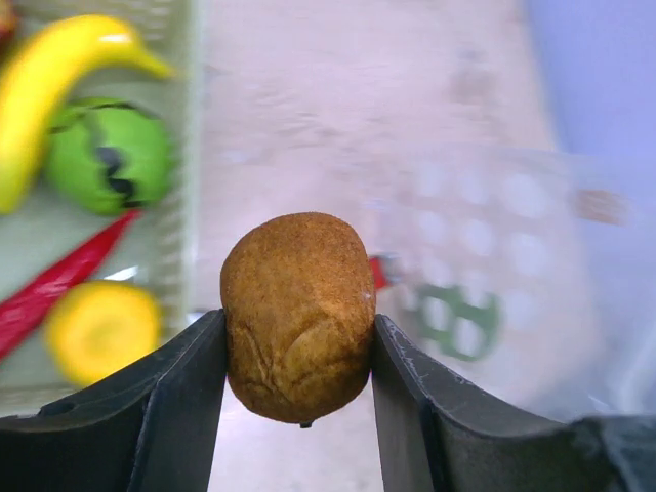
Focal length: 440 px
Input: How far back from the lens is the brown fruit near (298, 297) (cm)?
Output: Around 12.5 centimeters
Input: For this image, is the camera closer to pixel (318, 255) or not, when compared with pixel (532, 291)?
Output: Yes
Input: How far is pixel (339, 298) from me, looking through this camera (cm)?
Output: Around 12.7 centimeters
